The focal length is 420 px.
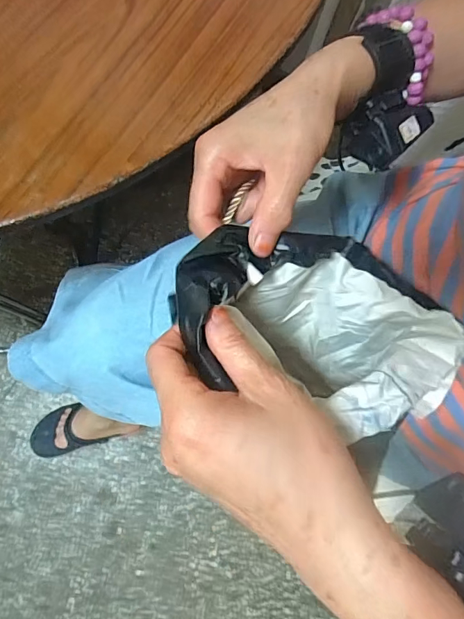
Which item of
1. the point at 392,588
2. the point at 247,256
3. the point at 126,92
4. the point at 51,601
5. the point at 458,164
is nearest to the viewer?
the point at 392,588

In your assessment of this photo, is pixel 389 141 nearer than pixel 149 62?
Yes

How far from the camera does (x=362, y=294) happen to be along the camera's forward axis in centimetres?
31.2

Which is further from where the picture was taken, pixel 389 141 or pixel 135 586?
pixel 135 586

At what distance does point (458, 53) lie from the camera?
0.318m

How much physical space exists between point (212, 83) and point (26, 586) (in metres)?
1.067

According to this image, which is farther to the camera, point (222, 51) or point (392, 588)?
point (222, 51)

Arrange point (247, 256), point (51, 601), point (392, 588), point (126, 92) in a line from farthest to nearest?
1. point (51, 601)
2. point (126, 92)
3. point (247, 256)
4. point (392, 588)

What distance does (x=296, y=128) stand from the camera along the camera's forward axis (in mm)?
252

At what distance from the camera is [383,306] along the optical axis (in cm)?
30.9

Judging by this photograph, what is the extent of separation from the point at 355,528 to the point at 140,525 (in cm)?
89.6

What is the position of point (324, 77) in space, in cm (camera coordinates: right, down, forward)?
(5.9, -15.1, 26.5)

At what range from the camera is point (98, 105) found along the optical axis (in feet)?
1.035

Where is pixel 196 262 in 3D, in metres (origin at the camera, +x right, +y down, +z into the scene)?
(-0.024, -0.031, 0.263)

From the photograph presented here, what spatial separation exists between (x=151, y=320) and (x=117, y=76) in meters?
0.224

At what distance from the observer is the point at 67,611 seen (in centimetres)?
94.3

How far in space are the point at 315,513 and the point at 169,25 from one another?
0.369 m

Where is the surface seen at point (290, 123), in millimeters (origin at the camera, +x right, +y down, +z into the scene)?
(35, -115, 252)

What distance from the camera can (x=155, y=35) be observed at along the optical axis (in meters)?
0.332

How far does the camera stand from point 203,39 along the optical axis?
1.090 feet

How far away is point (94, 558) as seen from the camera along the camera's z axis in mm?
963

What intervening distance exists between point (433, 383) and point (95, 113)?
1.009 feet

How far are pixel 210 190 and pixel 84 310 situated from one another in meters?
0.214
